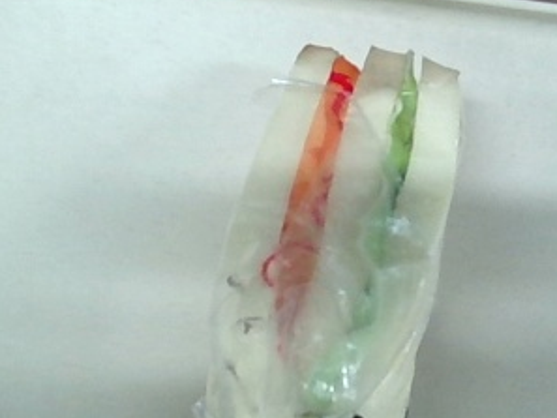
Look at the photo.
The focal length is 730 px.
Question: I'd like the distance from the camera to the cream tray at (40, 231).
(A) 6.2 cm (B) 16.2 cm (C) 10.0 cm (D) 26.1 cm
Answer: D

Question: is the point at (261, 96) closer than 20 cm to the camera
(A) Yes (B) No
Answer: B

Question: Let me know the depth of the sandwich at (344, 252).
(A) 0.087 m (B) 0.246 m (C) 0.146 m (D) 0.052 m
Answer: C

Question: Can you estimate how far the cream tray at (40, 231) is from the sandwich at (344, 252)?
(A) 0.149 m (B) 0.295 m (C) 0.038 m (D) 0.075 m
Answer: A

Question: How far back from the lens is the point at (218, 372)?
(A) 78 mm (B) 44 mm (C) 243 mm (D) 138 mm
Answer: D

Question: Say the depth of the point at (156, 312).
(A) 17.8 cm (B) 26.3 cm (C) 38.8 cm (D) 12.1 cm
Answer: B

